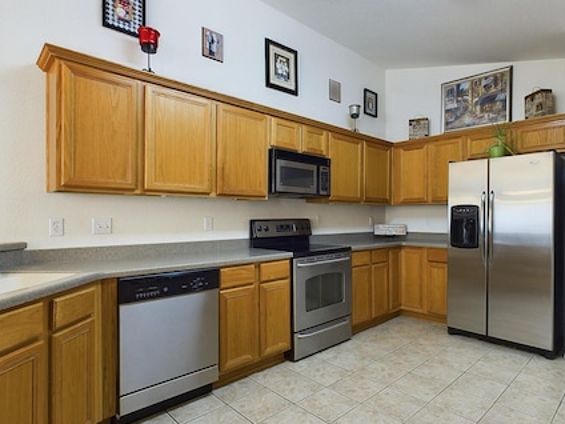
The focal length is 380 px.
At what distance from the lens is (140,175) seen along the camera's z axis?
2.58 m

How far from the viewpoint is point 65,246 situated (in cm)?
256

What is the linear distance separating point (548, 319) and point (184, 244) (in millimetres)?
3049

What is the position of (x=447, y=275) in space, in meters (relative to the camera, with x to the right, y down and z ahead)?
(1.71, 0.65, 3.88)

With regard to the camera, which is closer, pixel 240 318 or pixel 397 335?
pixel 240 318

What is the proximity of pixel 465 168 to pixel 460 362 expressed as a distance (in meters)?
1.75

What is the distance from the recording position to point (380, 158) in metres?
4.53

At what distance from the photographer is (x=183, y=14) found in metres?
3.04

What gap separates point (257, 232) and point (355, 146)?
152cm

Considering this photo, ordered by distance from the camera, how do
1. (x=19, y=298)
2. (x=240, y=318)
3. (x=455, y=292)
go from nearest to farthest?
(x=19, y=298) → (x=240, y=318) → (x=455, y=292)

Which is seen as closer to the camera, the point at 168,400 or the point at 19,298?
the point at 19,298

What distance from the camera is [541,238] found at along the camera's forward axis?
3.10 metres

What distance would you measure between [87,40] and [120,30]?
243 mm

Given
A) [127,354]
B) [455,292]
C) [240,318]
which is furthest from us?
[455,292]

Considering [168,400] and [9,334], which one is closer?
[9,334]

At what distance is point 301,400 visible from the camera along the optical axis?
257 cm

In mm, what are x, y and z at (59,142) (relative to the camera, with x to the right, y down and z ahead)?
(-1255, -404, 2284)

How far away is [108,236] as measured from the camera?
2733 mm

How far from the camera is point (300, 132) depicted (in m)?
3.57

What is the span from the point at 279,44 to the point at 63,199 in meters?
2.34

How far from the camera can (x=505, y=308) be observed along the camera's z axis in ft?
11.0

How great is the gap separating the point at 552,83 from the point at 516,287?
2233 mm

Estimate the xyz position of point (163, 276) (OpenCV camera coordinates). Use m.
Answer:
(-0.71, 0.38, 2.41)
